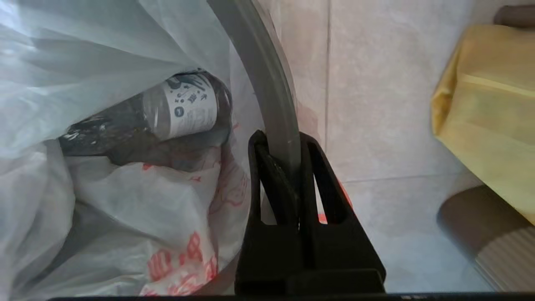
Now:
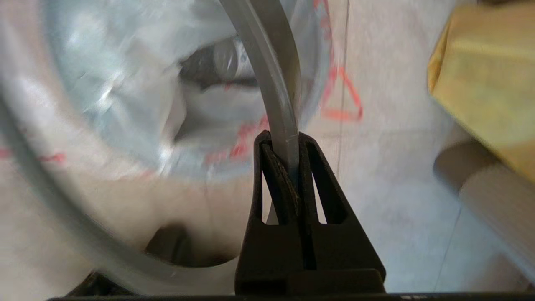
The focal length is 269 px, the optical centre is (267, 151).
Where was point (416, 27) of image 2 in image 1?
[417, 53]
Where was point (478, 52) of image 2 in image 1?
[505, 93]
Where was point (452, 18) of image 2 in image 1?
[462, 42]
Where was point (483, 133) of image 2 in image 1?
[508, 191]
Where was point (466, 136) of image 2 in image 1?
[478, 183]
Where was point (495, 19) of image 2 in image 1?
[531, 49]
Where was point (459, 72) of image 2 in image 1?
[476, 115]
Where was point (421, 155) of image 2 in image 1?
[423, 203]
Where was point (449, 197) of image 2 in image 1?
[456, 247]
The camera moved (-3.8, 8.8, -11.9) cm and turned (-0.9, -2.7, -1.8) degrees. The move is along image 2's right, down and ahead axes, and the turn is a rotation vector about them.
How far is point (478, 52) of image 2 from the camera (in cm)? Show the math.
In image 1: (505, 93)
Lens distortion: small
With the camera's turn undone = (505, 93) rotated by (0.9, 2.7, 1.8) degrees = (531, 94)
Shift in x = 531 − 478 = 53 px
Pixels from centre = 531 − 267 = 264 px
Depth = (focal length × move right − pixels from centre × move ahead) / shift = (269 × (-3.8) − 264 × (-11.9)) / 53 = (-1022.2 − (-3141.6)) / 53 = 2119.4 / 53 = 40.0 cm
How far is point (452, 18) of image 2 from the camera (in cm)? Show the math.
In image 1: (462, 42)
Lens distortion: small
With the camera's turn undone = (462, 42) rotated by (0.9, 2.7, 1.8) degrees = (487, 40)
Shift in x = 487 − 452 = 35 px
Pixels from centre = 487 − 267 = 220 px
Depth = (focal length × move right − pixels from centre × move ahead) / shift = (269 × (-3.8) − 220 × (-11.9)) / 35 = (-1022.2 − (-2618)) / 35 = 1595.8 / 35 = 45.6 cm
